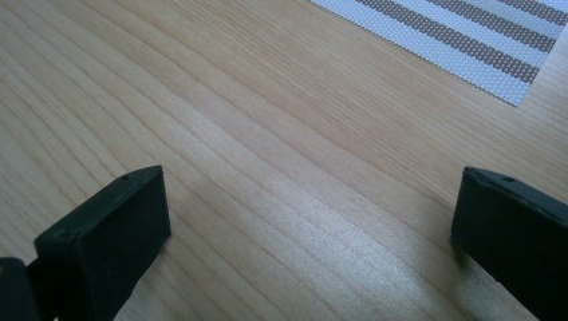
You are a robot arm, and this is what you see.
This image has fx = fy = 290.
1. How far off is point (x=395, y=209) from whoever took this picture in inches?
3.9
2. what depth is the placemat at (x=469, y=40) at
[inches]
5.3
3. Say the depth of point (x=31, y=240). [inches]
3.8
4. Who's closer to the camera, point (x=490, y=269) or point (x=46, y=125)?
point (x=490, y=269)
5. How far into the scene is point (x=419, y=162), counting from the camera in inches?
4.2
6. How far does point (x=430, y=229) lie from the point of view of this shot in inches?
3.8
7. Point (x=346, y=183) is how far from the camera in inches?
4.1
